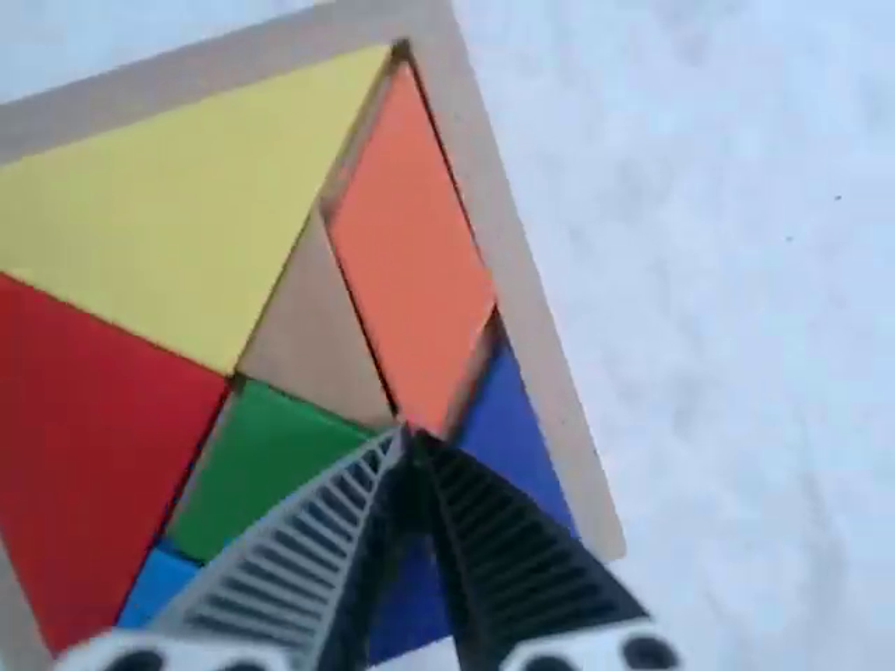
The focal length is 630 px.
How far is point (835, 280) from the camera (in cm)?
13.8
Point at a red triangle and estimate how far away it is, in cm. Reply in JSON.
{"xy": [84, 435], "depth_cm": 11.8}
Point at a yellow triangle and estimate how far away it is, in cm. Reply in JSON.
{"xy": [197, 210], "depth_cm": 11.6}
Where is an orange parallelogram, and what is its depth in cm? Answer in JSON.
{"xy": [407, 252], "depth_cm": 12.0}
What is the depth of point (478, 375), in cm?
12.5
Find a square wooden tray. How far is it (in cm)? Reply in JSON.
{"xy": [483, 210], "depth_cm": 12.1}
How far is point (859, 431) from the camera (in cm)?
14.1
